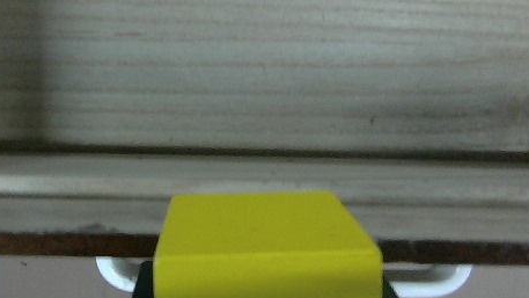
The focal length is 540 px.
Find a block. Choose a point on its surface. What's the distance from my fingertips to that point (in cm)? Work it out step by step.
Where the fingertips would meet: at (256, 287), depth ~ 16.0 cm
Block: at (270, 277), depth ~ 12.4 cm
Ahead = object depth - fingertip depth = 12.4 - 16.0 = -3.6 cm
Right of the fingertips ~ 0.0 cm
Down from the fingertips ~ -1.6 cm
Distance = sqrt(ahead**2 + right**2 + down**2) = sqrt((-3.6)**2 + 0.0**2 + (-1.6)**2) = 3.9 cm
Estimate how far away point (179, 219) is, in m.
0.15
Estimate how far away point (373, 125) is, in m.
0.26
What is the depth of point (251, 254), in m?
0.12
